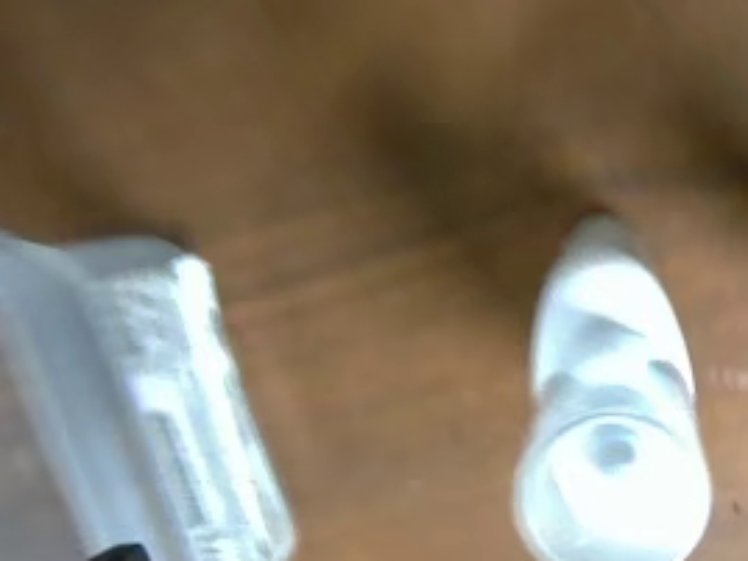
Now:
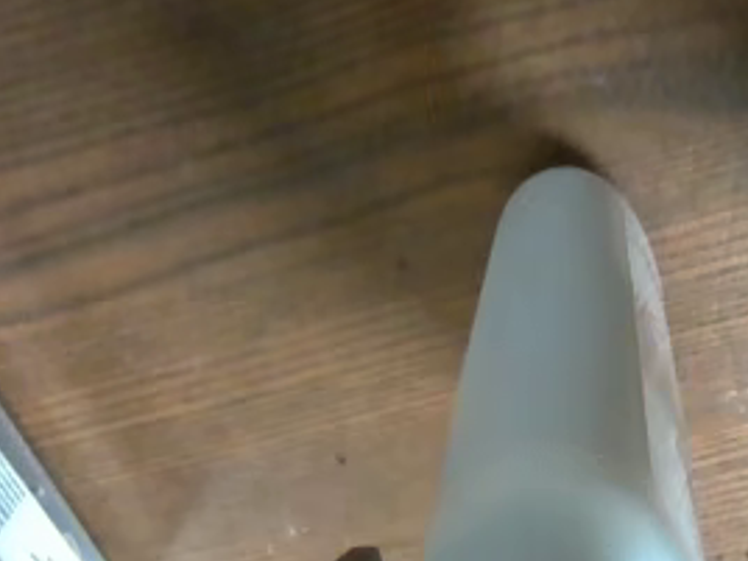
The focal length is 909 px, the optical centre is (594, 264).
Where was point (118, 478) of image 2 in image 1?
[306, 444]
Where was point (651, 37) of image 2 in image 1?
[653, 146]
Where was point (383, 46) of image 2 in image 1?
[501, 153]
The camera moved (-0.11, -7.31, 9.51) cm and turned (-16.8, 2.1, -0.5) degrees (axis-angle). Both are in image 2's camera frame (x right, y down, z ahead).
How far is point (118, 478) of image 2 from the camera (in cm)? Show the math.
In image 1: (306, 444)
Lens distortion: small
Corrected for the turn = (306, 444) rotated by (16.8, -2.1, 0.5) degrees = (273, 173)
Shift in y = 173 - 478 = -305 px
Pixels from centre = 173 - 264 = -91 px
Depth = (focal length * move down - pixels from centre * move ahead) / shift = (909 * (-7.31) - (-91) * 9.51) / (-305) = (-6644.79 - (-865.41)) / (-305) = -5779.38 / (-305) = 18.9 cm
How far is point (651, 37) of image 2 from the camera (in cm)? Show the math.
In image 1: (653, 146)
Lens distortion: small
Corrected for the turn = (653, 146) rotated by (16.8, -2.1, 0.5) degrees = (625, -144)
Shift in y = -144 - 37 = -181 px
Pixels from centre = -144 - 264 = -408 px
Depth = (focal length * move down - pixels from centre * move ahead) / shift = (909 * (-7.31) - (-408) * 9.51) / (-181) = (-6644.79 - (-3880.08)) / (-181) = -2764.71 / (-181) = 15.3 cm
